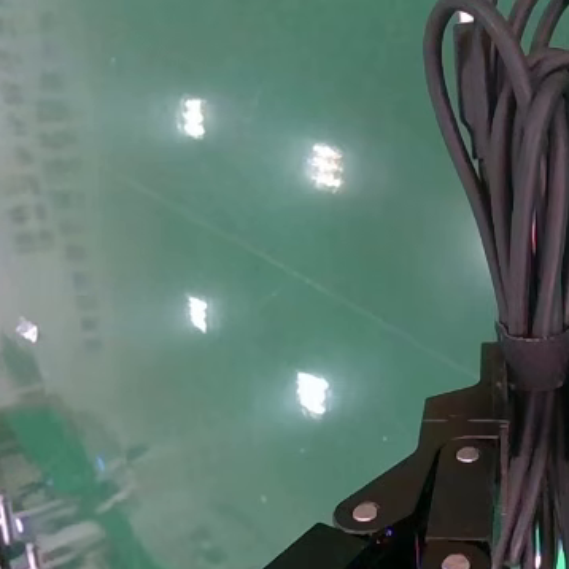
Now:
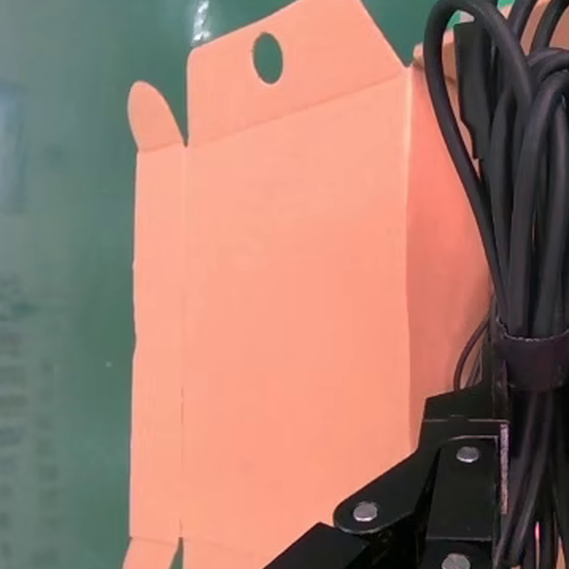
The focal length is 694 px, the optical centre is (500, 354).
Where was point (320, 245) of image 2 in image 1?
out of view
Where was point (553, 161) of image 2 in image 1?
moved
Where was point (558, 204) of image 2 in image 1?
moved
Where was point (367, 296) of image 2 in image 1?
out of view
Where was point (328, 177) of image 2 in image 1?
out of view
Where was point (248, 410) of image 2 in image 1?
out of view
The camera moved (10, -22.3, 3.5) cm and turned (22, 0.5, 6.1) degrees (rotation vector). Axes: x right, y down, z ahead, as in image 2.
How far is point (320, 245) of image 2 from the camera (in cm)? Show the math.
Match in image 1: out of view, so can't triangulate
Estimated depth ≈ 32.1 cm
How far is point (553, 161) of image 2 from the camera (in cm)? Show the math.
Match in image 1: it moved, so can't triangulate
Estimated depth ≈ 13.9 cm
